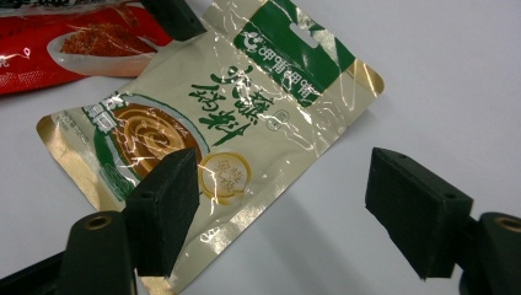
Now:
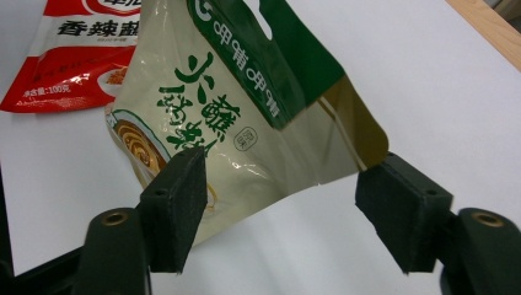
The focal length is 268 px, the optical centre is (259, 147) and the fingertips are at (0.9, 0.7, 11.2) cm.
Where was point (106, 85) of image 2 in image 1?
[60, 55]
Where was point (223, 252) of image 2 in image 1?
[241, 254]
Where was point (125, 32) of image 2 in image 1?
[82, 2]
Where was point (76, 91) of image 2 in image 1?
[19, 66]
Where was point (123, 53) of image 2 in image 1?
[79, 17]
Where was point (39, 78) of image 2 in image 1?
out of view
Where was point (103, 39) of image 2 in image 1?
[53, 9]
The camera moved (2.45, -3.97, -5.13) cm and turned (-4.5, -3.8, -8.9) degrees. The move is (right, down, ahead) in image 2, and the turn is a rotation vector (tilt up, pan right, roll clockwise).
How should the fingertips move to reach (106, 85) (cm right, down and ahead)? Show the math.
Same point in image 1: (60, 55)
Lens distortion: small
With the camera's turn undone = (60, 55) rotated by (4.5, 3.8, 8.9) degrees = (98, 7)
Parallax in y = 7 - 85 = -78 px
Pixels from centre = 7 - 147 = -140 px
Depth = (focal length × move down - pixels from centre × move ahead) / parallax = (268 × (-3.97) - (-140) × (-5.13)) / (-78) = (-1063.96 - 718.2) / (-78) = -1782.16 / (-78) = 22.8 cm
Right of the camera ≈ -13.2 cm
Down from the camera ≈ -5.3 cm
Offset = (right, down, depth) - fingertips = (-13.2, -5.3, 22.8) - (0.9, 0.7, 11.2) = (-14.1, -6.0, 11.6) cm
Between the fingers? no
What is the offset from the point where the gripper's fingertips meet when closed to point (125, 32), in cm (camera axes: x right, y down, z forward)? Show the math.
Same point in image 1: (82, 2)
Lens distortion: small
With the camera's turn undone = (82, 2) rotated by (4.5, 3.8, 8.9) degrees = (124, -45)
Parallax in y = -45 - 32 = -77 px
Pixels from centre = -45 - 147 = -192 px
Depth = (focal length × move down - pixels from centre × move ahead) / parallax = (268 × (-3.97) - (-192) × (-5.13)) / (-77) = (-1063.96 - 984.96) / (-77) = -2048.92 / (-77) = 26.6 cm
Right of the camera ≈ -13.5 cm
Down from the camera ≈ -11.5 cm
Offset = (right, down, depth) - fingertips = (-13.5, -11.5, 26.6) - (0.9, 0.7, 11.2) = (-14.4, -12.2, 15.4) cm
Between the fingers? no
